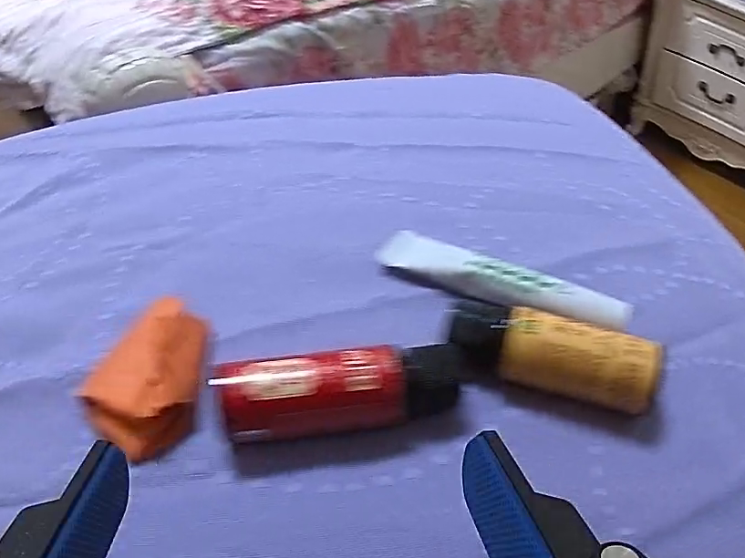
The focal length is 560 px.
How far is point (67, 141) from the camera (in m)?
0.313
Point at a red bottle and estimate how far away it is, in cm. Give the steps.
Pixel: (349, 390)
Opposite edges: (221, 405), (459, 378)
Size in pixels = √((459 - 221)² + (405 - 378)²) = 240 px
Real size ≈ 6.7 cm
Depth = focal length · real size / size in pixels = 560 · 6.7 / 240 = 15.6 cm
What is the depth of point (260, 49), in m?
0.508
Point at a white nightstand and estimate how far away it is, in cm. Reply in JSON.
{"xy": [724, 77], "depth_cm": 116.8}
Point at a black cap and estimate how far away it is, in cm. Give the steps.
Pixel: (430, 369)
Opposite edges: (430, 346), (436, 414)
Size in pixels = √((436 - 430)² + (414 - 346)²) = 68 px
Real size ≈ 2.0 cm
Depth = focal length · real size / size in pixels = 560 · 2.0 / 68 = 16.5 cm
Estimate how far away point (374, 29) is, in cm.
59.2
